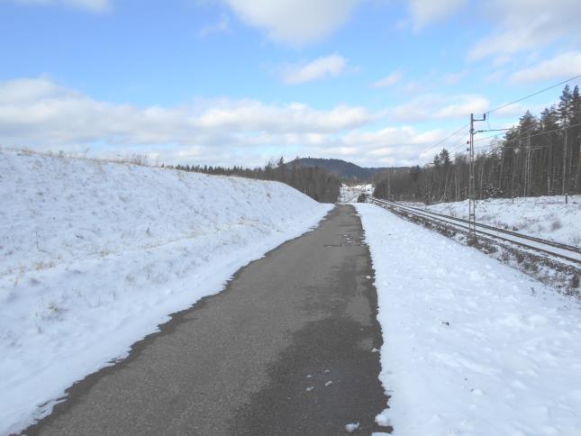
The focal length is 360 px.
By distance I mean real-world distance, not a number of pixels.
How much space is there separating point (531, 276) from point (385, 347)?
9.02 m

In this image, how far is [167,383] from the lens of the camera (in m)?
4.35

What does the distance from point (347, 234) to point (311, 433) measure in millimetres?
17300

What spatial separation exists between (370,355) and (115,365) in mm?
3505

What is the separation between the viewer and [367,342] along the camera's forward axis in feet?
18.4

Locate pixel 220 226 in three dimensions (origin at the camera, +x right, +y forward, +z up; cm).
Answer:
(-356, 1829, -44)

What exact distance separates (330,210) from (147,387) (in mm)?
45842

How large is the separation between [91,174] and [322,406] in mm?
16152

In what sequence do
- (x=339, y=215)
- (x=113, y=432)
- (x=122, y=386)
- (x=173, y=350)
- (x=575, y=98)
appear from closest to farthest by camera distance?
(x=113, y=432)
(x=122, y=386)
(x=173, y=350)
(x=339, y=215)
(x=575, y=98)

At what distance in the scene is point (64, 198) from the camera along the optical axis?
13.5m

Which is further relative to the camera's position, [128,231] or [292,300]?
[128,231]

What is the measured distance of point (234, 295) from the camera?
26.6 ft

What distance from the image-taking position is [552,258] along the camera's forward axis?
41.9 ft

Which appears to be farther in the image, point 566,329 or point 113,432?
point 566,329

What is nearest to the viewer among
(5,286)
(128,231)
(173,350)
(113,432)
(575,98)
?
(113,432)

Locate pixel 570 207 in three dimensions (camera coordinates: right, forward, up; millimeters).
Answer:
(21204, 27270, 781)

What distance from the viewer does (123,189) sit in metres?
16.9

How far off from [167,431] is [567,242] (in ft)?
73.0

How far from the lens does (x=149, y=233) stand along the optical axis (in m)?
14.3

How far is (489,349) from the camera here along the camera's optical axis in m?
5.23

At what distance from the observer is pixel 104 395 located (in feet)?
13.4

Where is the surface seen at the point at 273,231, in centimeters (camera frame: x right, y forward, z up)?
(-97, 2042, -74)

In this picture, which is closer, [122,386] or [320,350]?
[122,386]
